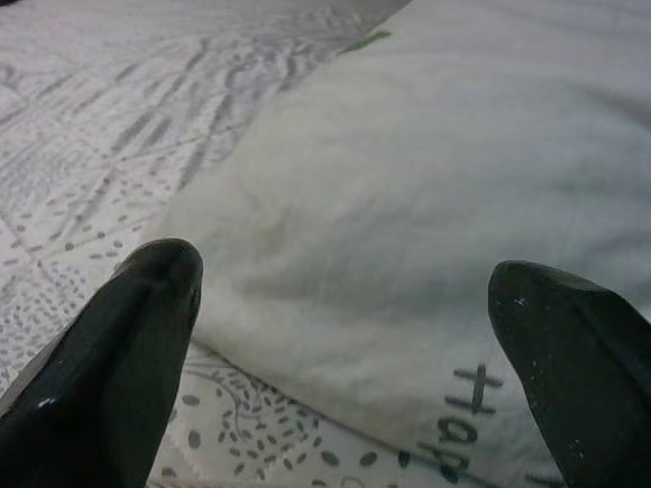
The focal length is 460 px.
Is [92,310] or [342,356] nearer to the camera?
[92,310]

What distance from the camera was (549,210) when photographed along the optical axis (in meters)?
0.162

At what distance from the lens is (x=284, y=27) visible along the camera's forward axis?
2.837 ft

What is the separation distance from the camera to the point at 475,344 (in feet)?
0.554

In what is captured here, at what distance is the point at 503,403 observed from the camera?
168 millimetres

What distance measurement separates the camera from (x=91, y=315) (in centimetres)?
6.7

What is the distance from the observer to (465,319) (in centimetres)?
16.9

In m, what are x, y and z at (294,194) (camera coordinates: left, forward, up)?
(0.014, 0.210, 0.023)

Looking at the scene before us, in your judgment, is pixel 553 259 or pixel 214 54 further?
pixel 214 54

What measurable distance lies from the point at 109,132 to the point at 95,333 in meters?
0.456

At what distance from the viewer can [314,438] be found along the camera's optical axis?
0.209 m

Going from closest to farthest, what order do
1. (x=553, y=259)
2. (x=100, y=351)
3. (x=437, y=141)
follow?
(x=100, y=351), (x=553, y=259), (x=437, y=141)

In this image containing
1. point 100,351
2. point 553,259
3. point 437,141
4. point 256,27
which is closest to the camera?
point 100,351

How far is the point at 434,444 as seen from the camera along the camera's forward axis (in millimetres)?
191

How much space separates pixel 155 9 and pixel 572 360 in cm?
107.8

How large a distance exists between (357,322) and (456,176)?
71 millimetres

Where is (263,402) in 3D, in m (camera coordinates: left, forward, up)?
(0.030, 0.221, -0.076)

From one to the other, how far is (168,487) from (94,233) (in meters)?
0.199

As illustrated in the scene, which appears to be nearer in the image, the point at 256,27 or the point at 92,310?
the point at 92,310

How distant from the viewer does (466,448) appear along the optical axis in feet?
0.601

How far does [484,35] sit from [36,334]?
281 mm

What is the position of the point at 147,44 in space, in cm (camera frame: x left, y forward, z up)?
(28.6, 72.9, 32.1)

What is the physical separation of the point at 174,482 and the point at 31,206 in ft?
0.849
